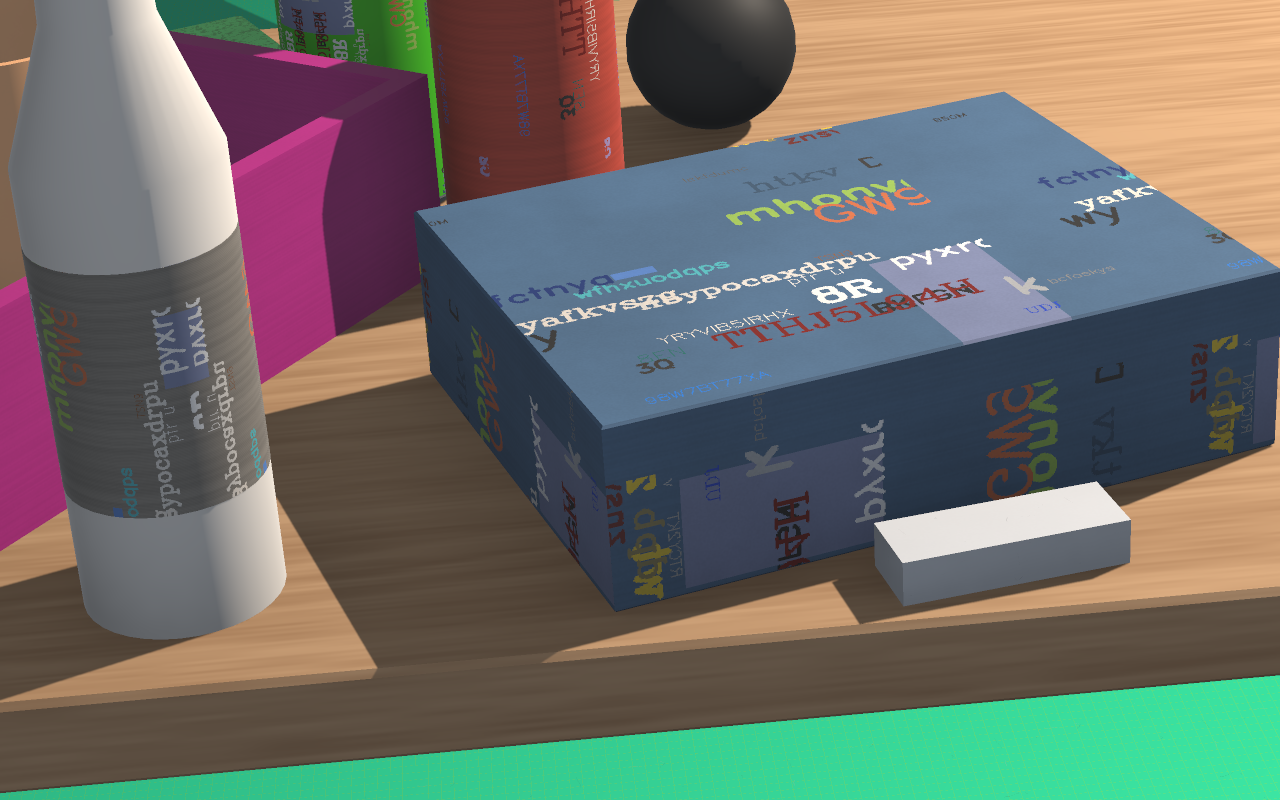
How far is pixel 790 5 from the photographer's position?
1.261m

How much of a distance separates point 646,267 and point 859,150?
0.373 ft

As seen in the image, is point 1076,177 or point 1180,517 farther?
point 1076,177

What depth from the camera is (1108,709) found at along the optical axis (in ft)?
7.361

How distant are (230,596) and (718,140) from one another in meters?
0.390

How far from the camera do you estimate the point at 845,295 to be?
0.833 metres

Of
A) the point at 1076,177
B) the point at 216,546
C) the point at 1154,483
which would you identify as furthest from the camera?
the point at 1076,177

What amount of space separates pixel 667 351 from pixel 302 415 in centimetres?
16.5

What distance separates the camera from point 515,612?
2.614 feet

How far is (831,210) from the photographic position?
89.2 cm

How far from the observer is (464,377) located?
35.33 inches

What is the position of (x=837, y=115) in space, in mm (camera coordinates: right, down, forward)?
(81, -117, 1134)

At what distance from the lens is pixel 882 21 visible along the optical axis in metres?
1.234

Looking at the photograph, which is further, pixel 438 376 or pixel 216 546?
pixel 438 376

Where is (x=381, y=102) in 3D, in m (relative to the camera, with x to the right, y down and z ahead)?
(-0.091, -0.104, 0.968)

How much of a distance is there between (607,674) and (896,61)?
480 millimetres

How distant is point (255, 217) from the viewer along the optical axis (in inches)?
36.26
